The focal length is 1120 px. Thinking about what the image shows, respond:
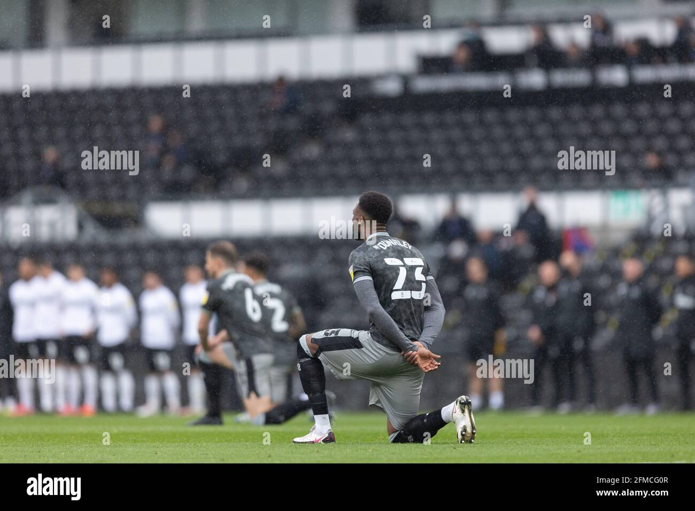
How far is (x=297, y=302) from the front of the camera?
19.5 meters

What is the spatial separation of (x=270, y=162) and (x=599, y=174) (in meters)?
7.92

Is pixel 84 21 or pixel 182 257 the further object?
pixel 84 21

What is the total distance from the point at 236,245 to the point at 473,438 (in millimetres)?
14843

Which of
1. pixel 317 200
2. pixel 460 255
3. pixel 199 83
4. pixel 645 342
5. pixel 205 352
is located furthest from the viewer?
pixel 199 83

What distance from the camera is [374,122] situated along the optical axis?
26.3m

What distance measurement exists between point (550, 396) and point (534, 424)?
16.2 feet

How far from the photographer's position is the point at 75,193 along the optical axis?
26281 millimetres

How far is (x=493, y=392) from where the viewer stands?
57.0 feet

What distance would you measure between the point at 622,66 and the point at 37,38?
16683mm

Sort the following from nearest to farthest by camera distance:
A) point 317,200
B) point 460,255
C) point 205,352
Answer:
1. point 205,352
2. point 460,255
3. point 317,200

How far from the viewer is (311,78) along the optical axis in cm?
2856

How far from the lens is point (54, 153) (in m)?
26.8

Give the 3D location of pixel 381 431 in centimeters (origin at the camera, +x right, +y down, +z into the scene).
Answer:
(35, 183, 1162)

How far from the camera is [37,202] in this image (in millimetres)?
23922

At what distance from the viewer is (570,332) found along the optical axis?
16.9 meters

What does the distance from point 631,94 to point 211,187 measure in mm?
9784

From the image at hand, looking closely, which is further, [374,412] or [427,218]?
[427,218]

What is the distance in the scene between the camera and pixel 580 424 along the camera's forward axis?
13.1 metres

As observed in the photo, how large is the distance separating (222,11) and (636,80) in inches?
487

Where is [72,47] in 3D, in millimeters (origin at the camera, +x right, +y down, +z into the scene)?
(-7545, -5708, 30688)

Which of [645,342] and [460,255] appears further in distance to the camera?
[460,255]

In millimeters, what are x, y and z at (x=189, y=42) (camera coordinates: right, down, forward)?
(-4234, -5709, 29922)
